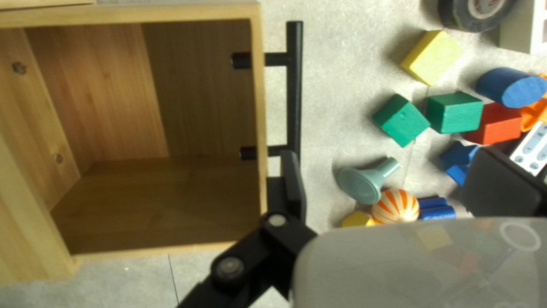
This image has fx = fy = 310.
### Against the yellow block at [436, 52], is the green block at [399, 119] down or up in the picture?
down

### Do you think the green block at [399, 119] is narrow enough for the gripper fingers if they open to 0.11 m? Write 1 for yes and 0 for no.
1

### Which way, up or down in the image, would the striped ball have to slide to end up at the green block at [399, 119]?
up

